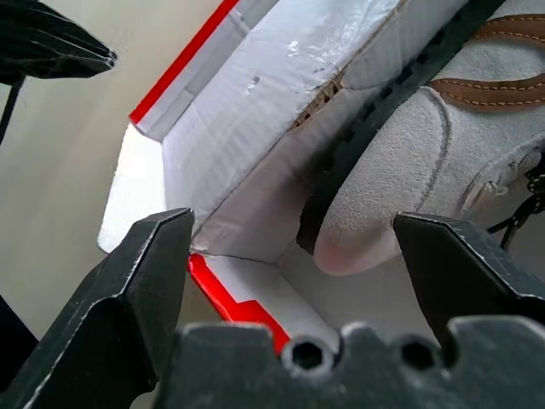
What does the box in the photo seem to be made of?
The box seems to be made of cardboard.

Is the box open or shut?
The box is open.

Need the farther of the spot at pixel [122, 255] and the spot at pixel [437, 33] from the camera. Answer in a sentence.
The spot at pixel [437, 33] is deeper.

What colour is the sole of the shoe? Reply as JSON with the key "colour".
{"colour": "black"}

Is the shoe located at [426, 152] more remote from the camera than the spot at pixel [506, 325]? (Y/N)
Y

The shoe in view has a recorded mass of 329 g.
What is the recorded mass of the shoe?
The recorded mass of the shoe is 329 g.

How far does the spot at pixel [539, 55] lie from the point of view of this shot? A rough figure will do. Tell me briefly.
Maybe 99 mm.

